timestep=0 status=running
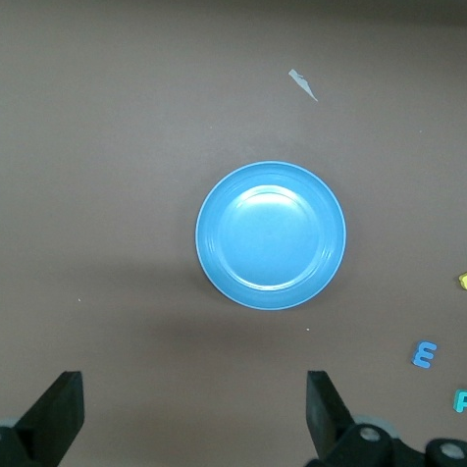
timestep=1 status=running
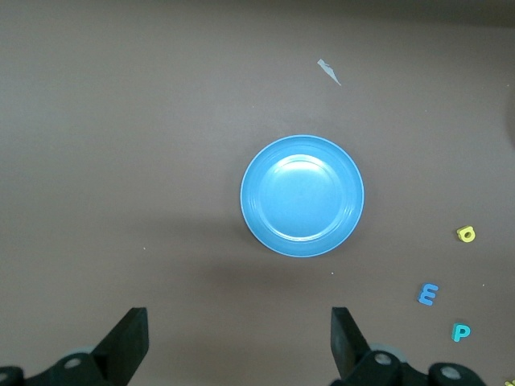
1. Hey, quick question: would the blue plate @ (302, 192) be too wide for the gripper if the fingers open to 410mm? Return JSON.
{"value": false}
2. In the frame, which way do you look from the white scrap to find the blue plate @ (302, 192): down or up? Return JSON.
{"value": "down"}
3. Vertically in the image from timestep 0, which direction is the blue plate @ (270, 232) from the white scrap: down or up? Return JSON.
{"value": "down"}
